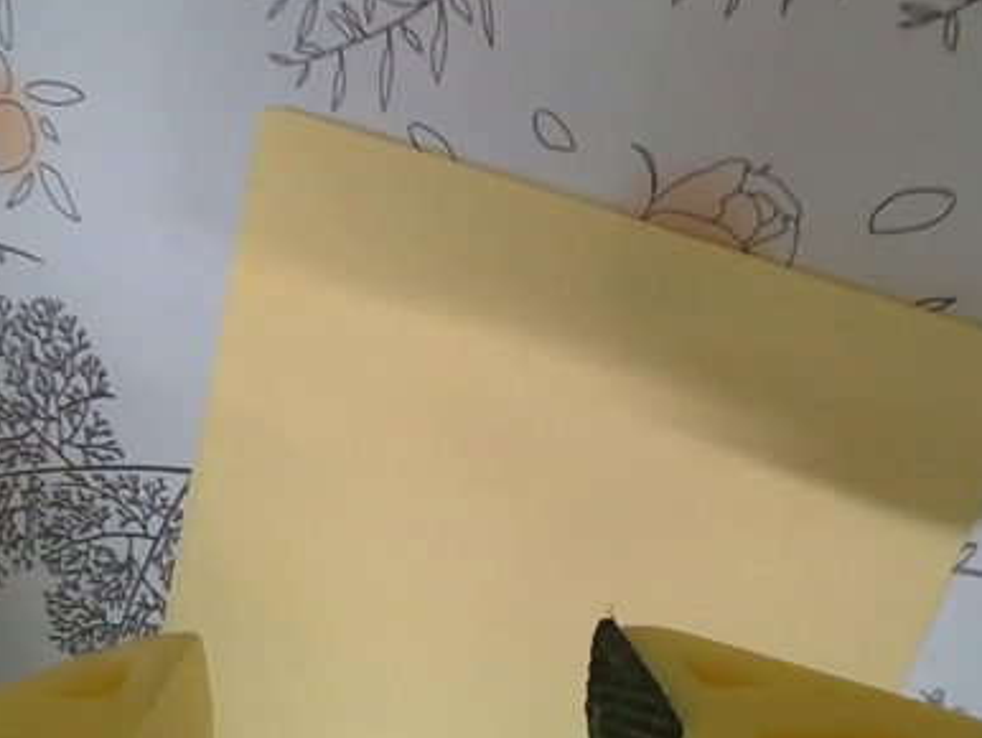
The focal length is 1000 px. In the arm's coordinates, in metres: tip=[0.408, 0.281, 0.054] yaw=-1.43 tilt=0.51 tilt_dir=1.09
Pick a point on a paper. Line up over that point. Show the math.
Paper: pixel (515, 416)
Going straight down, the gripper lands at: (529, 526)
Error right in the image: about -0.001 m
Error up in the image: about 0.014 m
Image right, in the arm's axes = (cos(yaw), sin(yaw)) = (cos(-1.43), sin(-1.43)) = (0.140, -0.990)
Image up, in the arm's axes = (-sin(yaw), cos(yaw)) = (0.990, 0.140)
Move = error right * image right + error up * image up = -0.001 * (0.140, -0.990) + 0.014 * (0.990, 0.140) = (0.014, 0.003) m
New position = tip + move = (0.408, 0.281) + (0.014, 0.003) = (0.422, 0.284) m
Length of the move = sqrt(0.014^2 + 0.003^2) = 0.014 m
Lined up already (within 0.02 m)? 0.014 < 0.02, so yes
